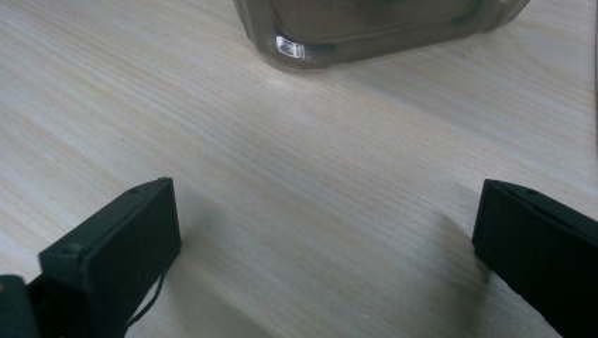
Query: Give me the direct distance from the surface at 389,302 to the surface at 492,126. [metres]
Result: approx. 0.079 metres
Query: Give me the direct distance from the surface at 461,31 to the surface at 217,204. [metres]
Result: approx. 0.131 metres
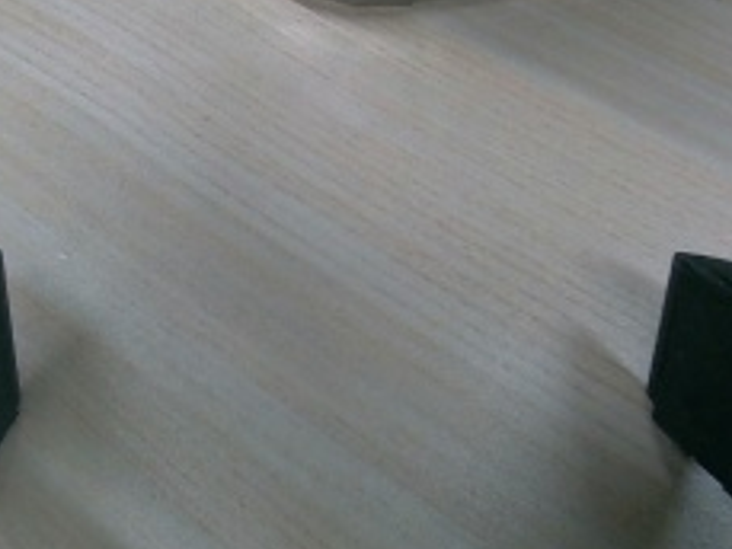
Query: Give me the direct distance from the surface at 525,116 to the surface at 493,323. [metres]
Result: approx. 0.040 metres
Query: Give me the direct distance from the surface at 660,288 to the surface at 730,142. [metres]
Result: approx. 0.033 metres
